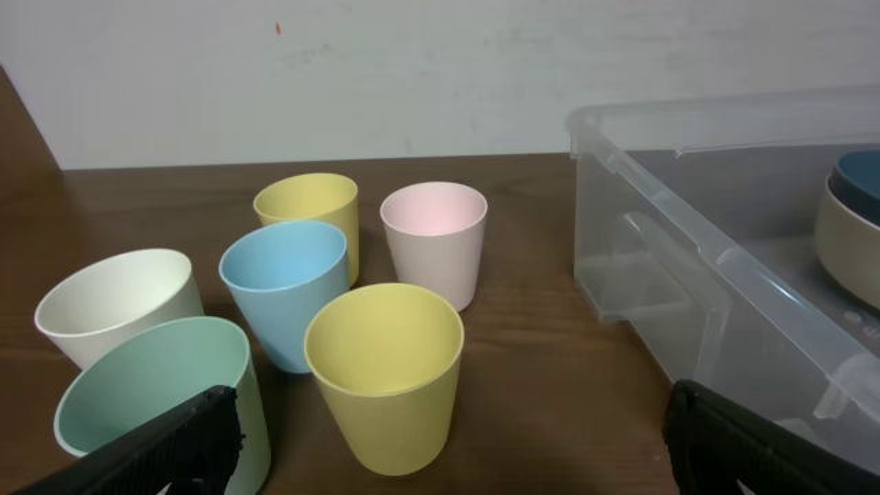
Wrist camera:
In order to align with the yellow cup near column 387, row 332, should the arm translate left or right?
left
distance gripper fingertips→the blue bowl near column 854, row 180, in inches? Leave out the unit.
13.6
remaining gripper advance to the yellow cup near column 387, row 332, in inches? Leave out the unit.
5.3
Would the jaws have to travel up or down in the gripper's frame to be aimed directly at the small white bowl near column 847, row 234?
down
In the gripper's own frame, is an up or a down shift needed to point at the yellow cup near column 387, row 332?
down
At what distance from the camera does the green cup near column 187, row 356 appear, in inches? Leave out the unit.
9.2
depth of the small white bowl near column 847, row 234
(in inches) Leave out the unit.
11.7
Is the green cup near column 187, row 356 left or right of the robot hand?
left
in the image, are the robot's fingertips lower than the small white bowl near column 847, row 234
yes
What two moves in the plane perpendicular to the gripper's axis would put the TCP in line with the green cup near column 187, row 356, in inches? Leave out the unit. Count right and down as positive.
(-5.3, 3.2)
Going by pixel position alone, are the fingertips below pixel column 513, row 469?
no
